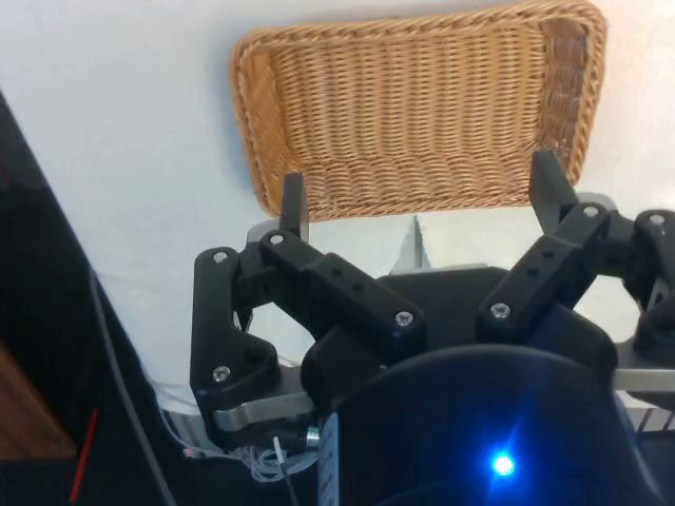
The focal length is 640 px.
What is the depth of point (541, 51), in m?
0.553
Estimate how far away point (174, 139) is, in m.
0.627
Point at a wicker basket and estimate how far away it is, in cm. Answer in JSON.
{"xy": [411, 115], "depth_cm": 59.6}
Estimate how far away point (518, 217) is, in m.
0.704
